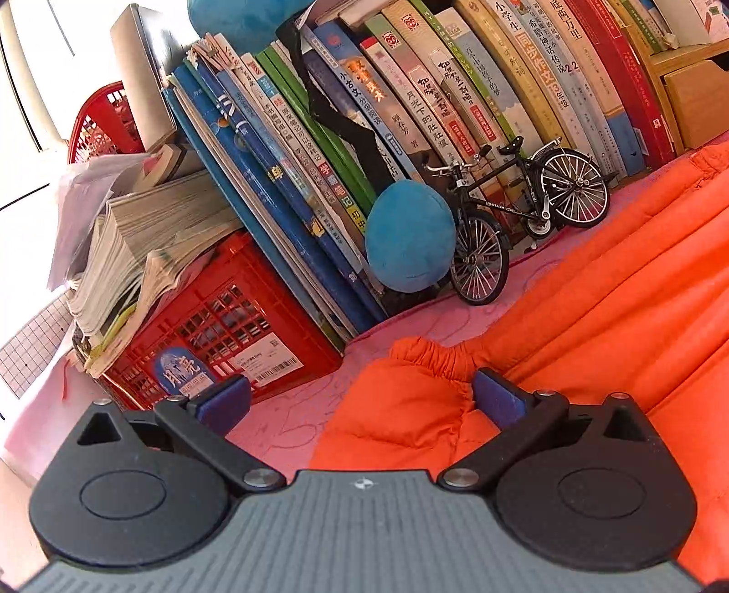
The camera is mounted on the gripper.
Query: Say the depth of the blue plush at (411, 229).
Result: That's 22 centimetres.
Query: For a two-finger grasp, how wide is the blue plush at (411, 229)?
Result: Around 6 centimetres across.
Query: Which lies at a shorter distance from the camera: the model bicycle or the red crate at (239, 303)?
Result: The model bicycle sits closer.
